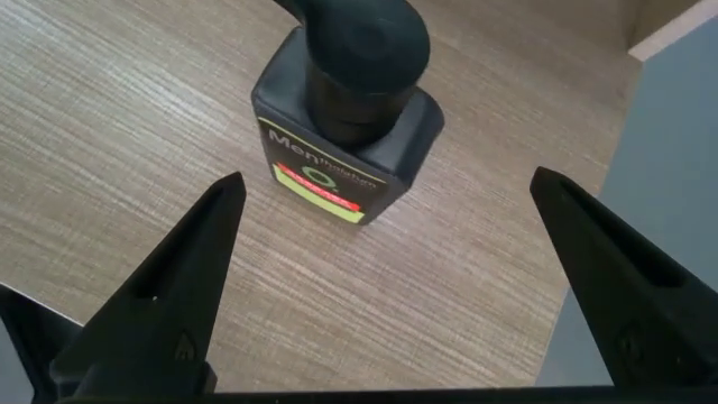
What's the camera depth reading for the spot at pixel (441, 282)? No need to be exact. ~21 centimetres
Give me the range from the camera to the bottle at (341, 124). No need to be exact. ~10 centimetres
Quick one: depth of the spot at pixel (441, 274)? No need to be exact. ~22 centimetres
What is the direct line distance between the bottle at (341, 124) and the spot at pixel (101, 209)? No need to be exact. ~16 centimetres
